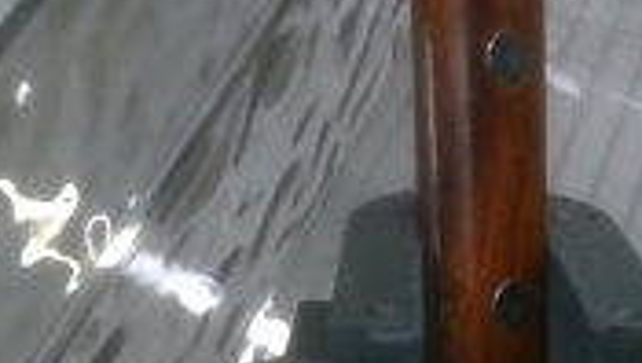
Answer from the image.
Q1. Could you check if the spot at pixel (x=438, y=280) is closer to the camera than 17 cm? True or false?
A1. true

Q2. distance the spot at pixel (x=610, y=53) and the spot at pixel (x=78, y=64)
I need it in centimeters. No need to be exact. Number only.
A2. 14

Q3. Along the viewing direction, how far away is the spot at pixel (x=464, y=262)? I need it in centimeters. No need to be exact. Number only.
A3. 8

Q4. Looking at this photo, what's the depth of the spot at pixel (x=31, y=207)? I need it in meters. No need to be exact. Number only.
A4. 0.15

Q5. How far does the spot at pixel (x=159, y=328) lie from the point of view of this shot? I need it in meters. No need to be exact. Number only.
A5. 0.13

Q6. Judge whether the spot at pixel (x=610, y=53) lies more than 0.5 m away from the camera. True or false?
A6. false

